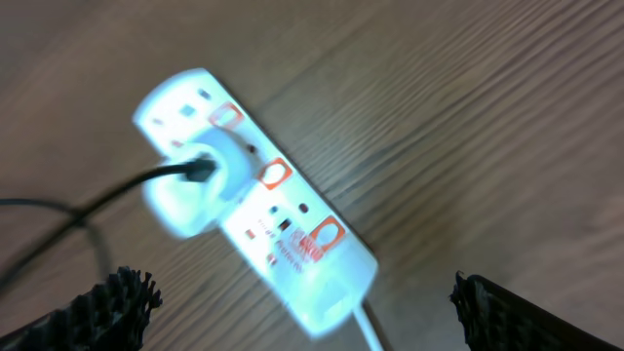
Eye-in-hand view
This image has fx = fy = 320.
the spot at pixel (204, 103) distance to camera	0.231 meters
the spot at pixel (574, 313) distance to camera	0.208 meters
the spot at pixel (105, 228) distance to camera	0.265 meters
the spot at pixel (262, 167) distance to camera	0.222 meters
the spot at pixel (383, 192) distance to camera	0.233 meters
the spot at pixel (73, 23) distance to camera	0.280 meters
